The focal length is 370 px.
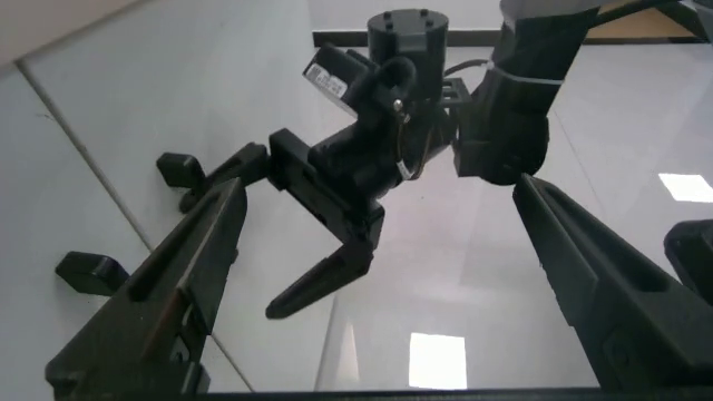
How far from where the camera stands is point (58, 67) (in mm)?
164

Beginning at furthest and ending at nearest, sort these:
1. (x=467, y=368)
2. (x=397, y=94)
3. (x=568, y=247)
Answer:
(x=467, y=368)
(x=397, y=94)
(x=568, y=247)

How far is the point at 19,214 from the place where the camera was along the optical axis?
15.4cm

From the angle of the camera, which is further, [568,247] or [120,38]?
[120,38]

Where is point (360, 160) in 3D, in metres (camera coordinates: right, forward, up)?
(0.003, 0.258, 0.031)

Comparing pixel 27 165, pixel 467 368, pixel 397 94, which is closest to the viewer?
pixel 27 165

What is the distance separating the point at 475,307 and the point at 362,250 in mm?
674

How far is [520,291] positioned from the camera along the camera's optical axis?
86.5 cm

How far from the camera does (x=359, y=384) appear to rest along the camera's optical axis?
74.6cm

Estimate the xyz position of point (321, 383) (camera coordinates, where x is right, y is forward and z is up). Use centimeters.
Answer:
(-7.0, 74.8, -36.9)

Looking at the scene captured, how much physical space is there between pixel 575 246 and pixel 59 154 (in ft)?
0.703

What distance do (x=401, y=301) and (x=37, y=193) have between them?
2.590ft

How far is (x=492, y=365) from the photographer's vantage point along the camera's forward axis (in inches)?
29.98

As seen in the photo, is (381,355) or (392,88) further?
(381,355)

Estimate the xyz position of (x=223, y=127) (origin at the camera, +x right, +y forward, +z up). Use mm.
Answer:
(-116, 321, 68)

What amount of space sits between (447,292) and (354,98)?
73.1cm

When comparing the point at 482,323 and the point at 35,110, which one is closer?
the point at 35,110

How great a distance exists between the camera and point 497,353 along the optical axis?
77.5cm

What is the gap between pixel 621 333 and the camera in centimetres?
7.8

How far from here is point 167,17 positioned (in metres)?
0.232

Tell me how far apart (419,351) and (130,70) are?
74.7cm

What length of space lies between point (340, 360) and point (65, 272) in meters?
0.694

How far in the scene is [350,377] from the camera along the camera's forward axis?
76.4cm
